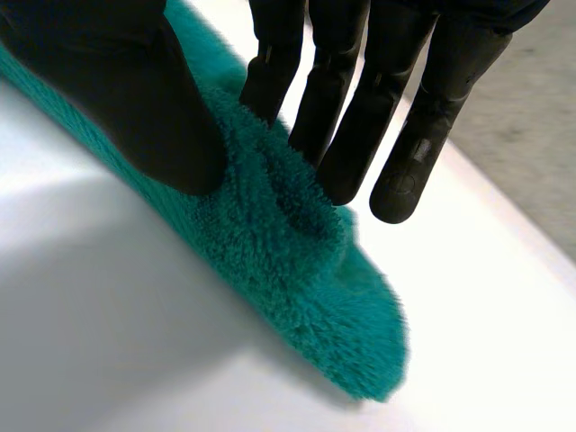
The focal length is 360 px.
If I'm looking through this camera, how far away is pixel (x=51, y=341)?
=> Estimated at 92 millimeters.
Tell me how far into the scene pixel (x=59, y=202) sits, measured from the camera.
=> 117 millimeters, roughly.
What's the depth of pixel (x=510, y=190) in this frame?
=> Depth: 578 millimeters.
